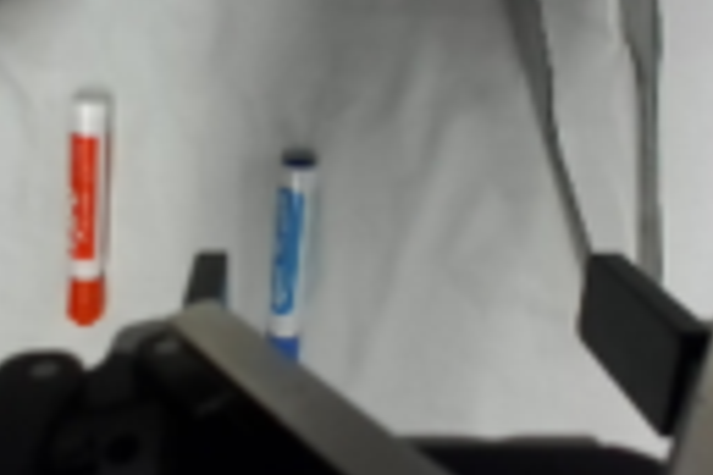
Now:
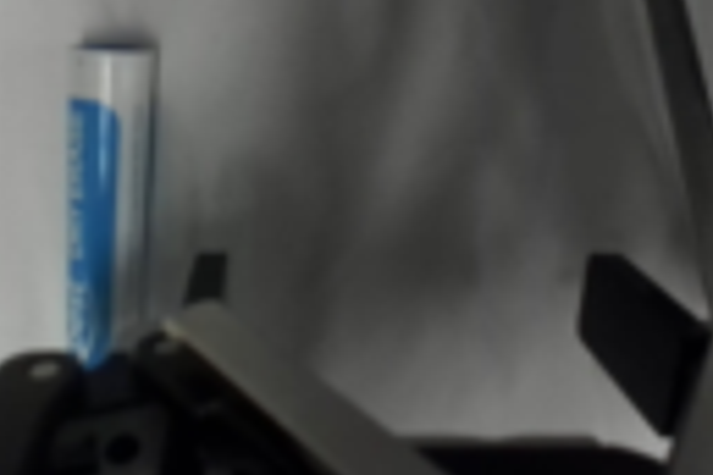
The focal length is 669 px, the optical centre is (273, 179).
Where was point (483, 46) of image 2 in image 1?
[465, 161]
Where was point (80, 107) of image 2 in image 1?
[283, 192]
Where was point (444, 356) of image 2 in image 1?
[446, 304]
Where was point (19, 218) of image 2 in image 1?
[249, 239]
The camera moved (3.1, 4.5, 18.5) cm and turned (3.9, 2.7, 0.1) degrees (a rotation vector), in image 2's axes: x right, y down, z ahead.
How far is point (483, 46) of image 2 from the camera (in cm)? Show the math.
Same point in image 1: (465, 161)
Lens distortion: small
Corrected for the turn = (465, 161) rotated by (-3.9, -2.7, -0.1) degrees = (431, 206)
Shift in y = 206 - 46 = 160 px
Pixels from centre = 206 - 179 = 27 px
Depth = (focal length × move down - pixels from centre × move ahead) / shift = (669 × 4.5 - 27 × 18.5) / 160 = (3010.5 - 499.5) / 160 = 2511 / 160 = 15.7 cm
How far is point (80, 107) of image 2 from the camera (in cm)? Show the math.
Same point in image 1: (283, 192)
Lens distortion: small
Corrected for the turn = (283, 192) rotated by (-3.9, -2.7, -0.1) degrees = (251, 238)
Shift in x = 251 - 80 = 171 px
Pixels from centre = 251 - 273 = -22 px
Depth = (focal length × move right - pixels from centre × move ahead) / shift = (669 × 3.1 - (-22) × 18.5) / 171 = (2073.9 - (-407)) / 171 = 2480.9 / 171 = 14.5 cm
